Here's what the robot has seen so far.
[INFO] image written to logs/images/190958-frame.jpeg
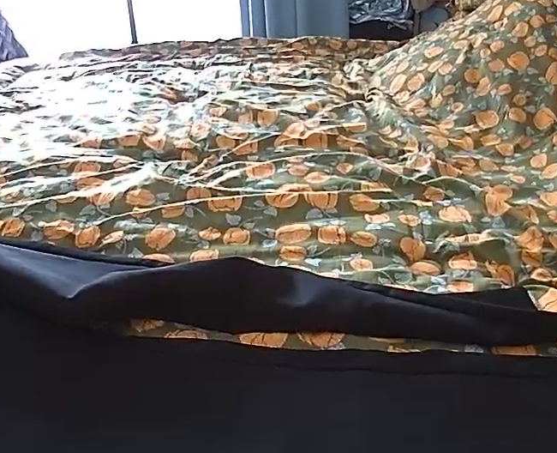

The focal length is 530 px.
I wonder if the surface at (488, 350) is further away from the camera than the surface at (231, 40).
No

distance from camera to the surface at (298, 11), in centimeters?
233.8 centimetres

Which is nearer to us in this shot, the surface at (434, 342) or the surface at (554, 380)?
The surface at (554, 380)

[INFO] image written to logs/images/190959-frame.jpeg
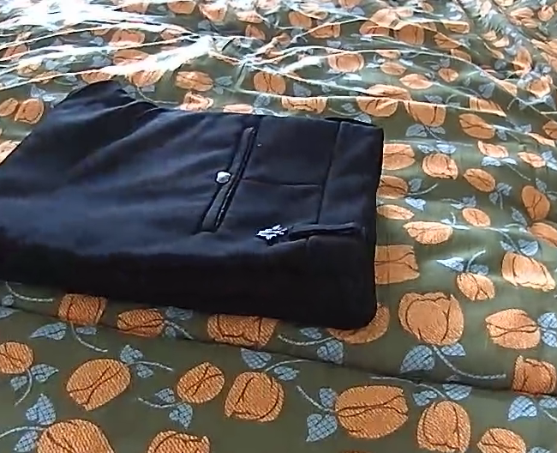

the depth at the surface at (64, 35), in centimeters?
68.2 centimetres

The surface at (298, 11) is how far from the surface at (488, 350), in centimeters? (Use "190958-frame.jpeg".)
219.0 centimetres

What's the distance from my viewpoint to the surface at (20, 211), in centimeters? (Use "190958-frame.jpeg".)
69.3 centimetres

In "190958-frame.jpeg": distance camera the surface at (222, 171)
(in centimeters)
87.0 centimetres

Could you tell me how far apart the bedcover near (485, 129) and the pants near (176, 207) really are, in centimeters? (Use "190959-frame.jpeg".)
35.9 centimetres

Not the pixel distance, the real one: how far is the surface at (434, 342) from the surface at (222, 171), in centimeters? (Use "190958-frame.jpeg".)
50.8 centimetres

